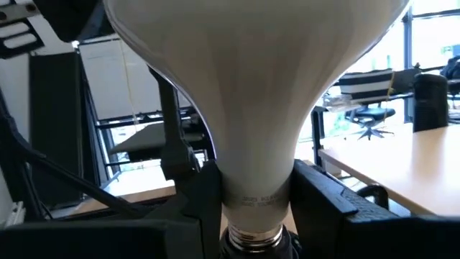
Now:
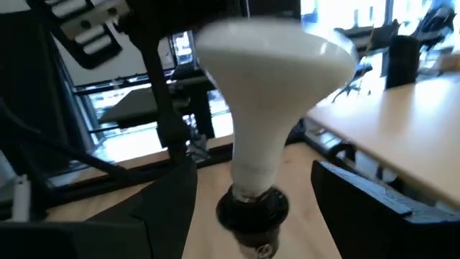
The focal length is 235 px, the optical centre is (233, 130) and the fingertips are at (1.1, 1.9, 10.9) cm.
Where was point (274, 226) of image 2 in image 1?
out of view
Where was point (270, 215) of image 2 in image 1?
out of view
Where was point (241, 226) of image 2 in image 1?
out of view
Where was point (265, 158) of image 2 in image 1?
[264, 180]
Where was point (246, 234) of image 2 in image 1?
out of view
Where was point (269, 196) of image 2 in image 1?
[285, 244]
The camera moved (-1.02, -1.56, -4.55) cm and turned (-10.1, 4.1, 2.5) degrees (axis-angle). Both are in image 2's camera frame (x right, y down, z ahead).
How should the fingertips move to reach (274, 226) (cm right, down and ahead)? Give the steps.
In image 1: out of view, so can't triangulate
Depth by eye: about 17.6 cm
Right of the camera = (x - centre x) * depth / focal length = (274 - 233) * 17.6 / 235 = 3.1 cm
Down from the camera = (y - centre y) * depth / focal length = (226 - 130) * 17.6 / 235 = 7.2 cm
Offset = (right, down, depth) - fingertips = (3.1, 7.2, 17.6) - (1.1, 1.9, 10.9) = (2.0, 5.3, 6.7) cm
Between the fingers? no
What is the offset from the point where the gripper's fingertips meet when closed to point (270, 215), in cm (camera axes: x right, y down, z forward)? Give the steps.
In image 1: out of view, so can't triangulate
Depth by eye: about 17.4 cm
Right of the camera = (x - centre x) * depth / focal length = (270 - 233) * 17.4 / 235 = 2.7 cm
Down from the camera = (y - centre y) * depth / focal length = (215 - 130) * 17.4 / 235 = 6.3 cm
Offset = (right, down, depth) - fingertips = (2.7, 6.3, 17.4) - (1.1, 1.9, 10.9) = (1.6, 4.4, 6.5) cm
Between the fingers? no
